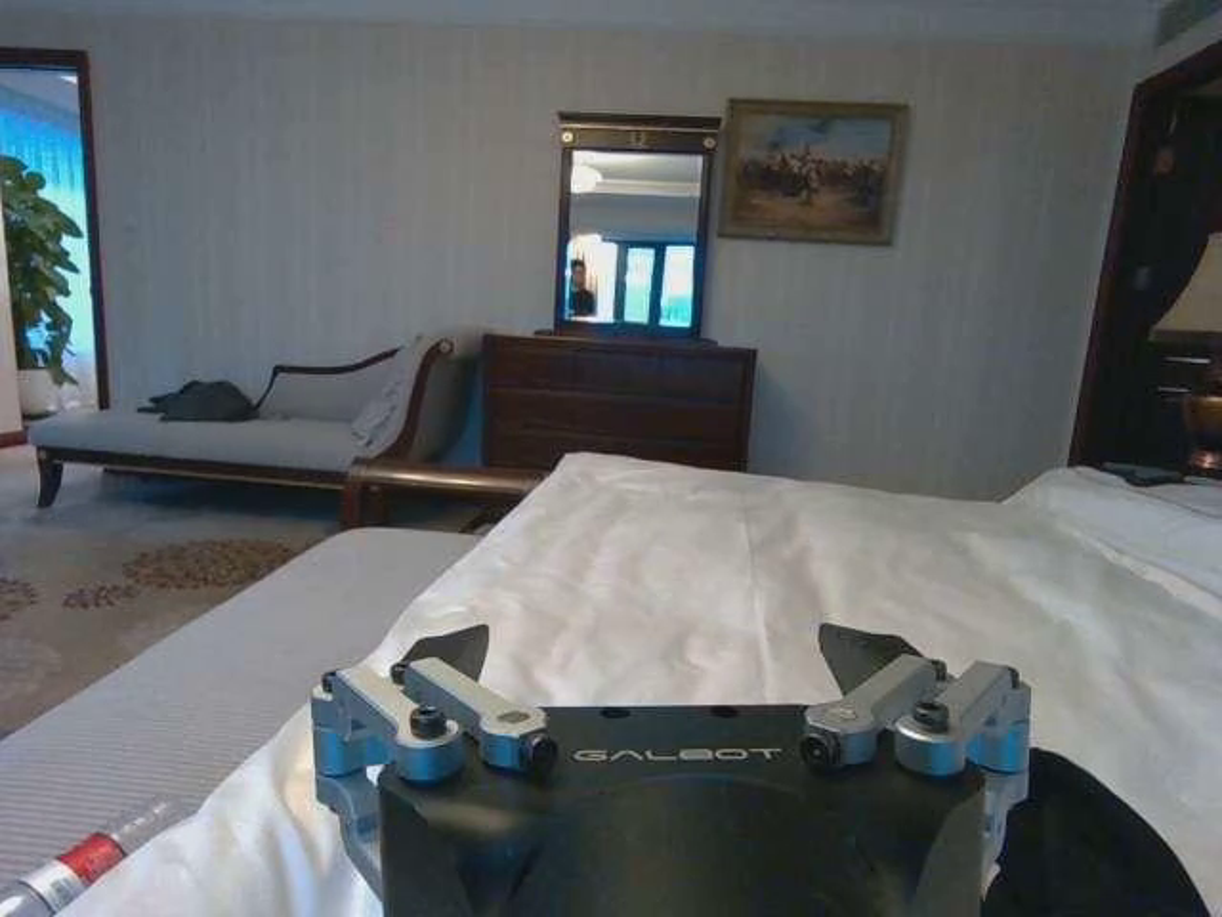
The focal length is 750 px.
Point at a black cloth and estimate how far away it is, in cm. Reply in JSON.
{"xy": [201, 400], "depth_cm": 344.0}
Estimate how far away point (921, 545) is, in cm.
117.8
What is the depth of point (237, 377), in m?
3.751
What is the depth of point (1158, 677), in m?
0.752
